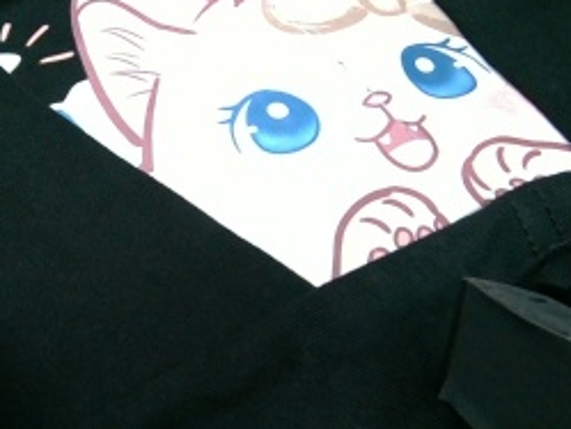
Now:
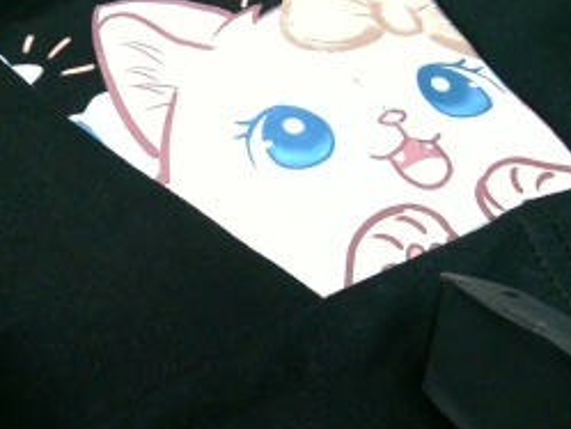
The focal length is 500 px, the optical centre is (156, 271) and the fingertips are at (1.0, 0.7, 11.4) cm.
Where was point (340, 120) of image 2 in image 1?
[324, 103]
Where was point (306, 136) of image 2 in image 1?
[290, 120]
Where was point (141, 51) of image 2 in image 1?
[121, 37]
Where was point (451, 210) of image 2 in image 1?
[438, 192]
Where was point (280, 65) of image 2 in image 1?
[263, 48]
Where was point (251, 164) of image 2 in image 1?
[235, 149]
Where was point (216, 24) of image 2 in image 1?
[197, 7]
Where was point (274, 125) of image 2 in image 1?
[257, 109]
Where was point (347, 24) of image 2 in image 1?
[330, 5]
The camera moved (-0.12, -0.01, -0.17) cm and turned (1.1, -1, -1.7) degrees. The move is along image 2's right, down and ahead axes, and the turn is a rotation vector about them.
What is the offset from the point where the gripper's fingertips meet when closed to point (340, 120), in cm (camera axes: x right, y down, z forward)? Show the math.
Match in image 1: (324, 103)
Lens distortion: small
Corrected for the turn = (324, 103) rotated by (-1.1, 1, 1.7) degrees = (337, 118)
Parallax in x = 337 - 340 = -3 px, too small to triangulate
Depth by eye ≈ 12.9 cm
Right of the camera = (x - centre x) · depth / focal length = (340 - 156) · 12.9 / 500 = 4.7 cm
Down from the camera = (y - centre y) · depth / focal length = (120 - 271) · 12.9 / 500 = -3.9 cm
Offset = (right, down, depth) - fingertips = (4.7, -3.9, 12.9) - (1.0, 0.7, 11.4) = (3.7, -4.6, 1.5) cm
Between the fingers? no
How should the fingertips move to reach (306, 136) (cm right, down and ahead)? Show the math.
Match in image 1: (290, 120)
Lens distortion: small
Corrected for the turn = (290, 120) rotated by (-1.1, 1, 1.7) degrees = (303, 134)
Parallax in x = 303 - 306 = -3 px, too small to triangulate
Depth by eye ≈ 12.7 cm
Right of the camera = (x - centre x) · depth / focal length = (306 - 156) · 12.7 / 500 = 3.8 cm
Down from the camera = (y - centre y) · depth / focal length = (136 - 271) · 12.7 / 500 = -3.4 cm
Offset = (right, down, depth) - fingertips = (3.8, -3.4, 12.7) - (1.0, 0.7, 11.4) = (2.8, -4.1, 1.3) cm
Between the fingers? no
